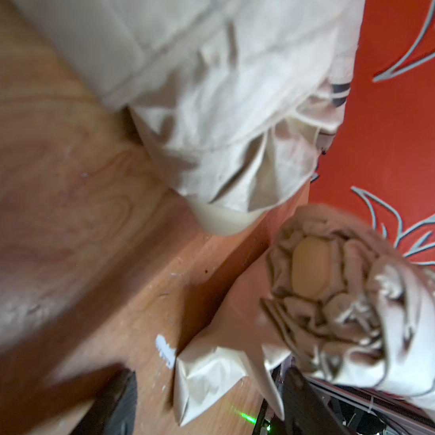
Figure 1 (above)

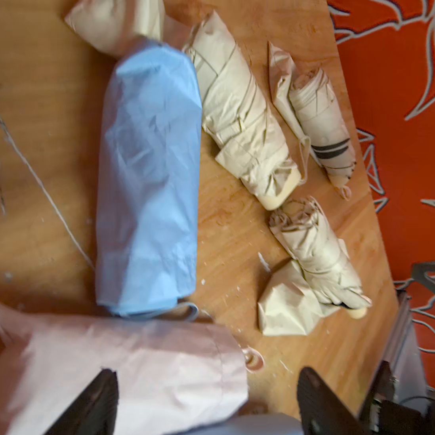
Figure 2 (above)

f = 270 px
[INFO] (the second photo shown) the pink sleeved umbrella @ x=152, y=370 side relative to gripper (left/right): left
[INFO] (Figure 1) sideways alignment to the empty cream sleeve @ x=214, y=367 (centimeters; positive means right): 0.4
